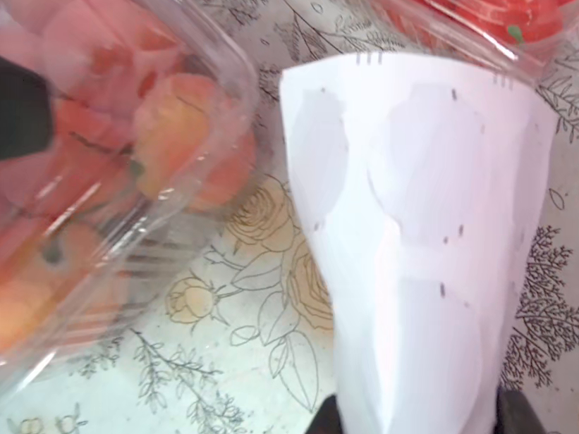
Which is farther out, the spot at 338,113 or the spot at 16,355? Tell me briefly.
I'd go with the spot at 16,355.
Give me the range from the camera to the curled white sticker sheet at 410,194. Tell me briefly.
The depth is 2.7 in.
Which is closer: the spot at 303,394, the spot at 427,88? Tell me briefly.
The spot at 427,88 is closer.
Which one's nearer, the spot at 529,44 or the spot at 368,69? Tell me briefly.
That's the spot at 368,69.
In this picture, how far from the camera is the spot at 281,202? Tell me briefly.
Its depth is about 7.8 in.
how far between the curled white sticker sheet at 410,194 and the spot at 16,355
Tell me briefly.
Around 5.5 in.
